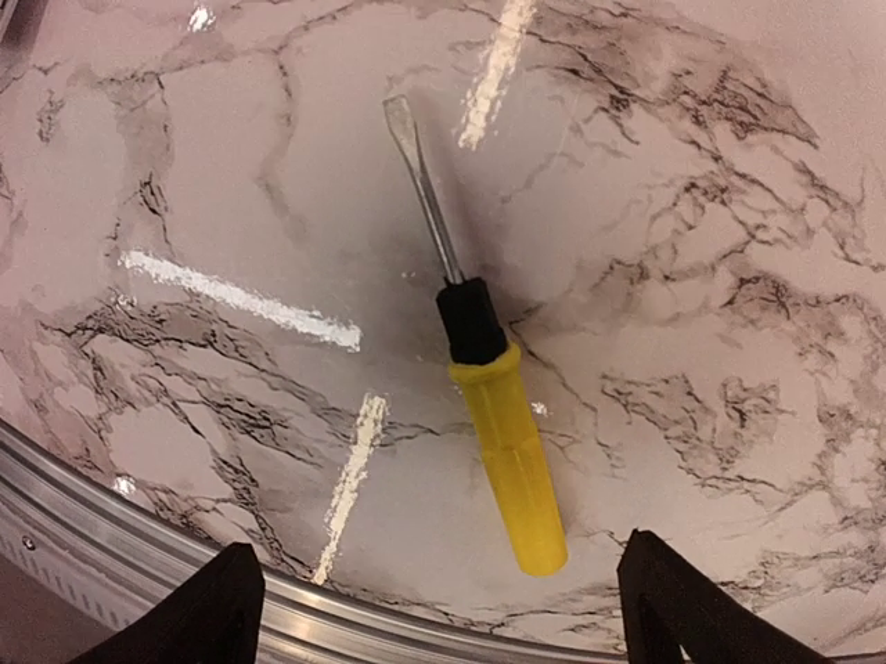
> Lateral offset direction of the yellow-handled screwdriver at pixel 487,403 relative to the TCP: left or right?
right
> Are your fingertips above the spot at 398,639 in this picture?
yes
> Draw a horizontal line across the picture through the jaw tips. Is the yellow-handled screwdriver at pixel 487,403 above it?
yes
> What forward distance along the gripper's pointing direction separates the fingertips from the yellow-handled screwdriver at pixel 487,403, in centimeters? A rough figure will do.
4 cm
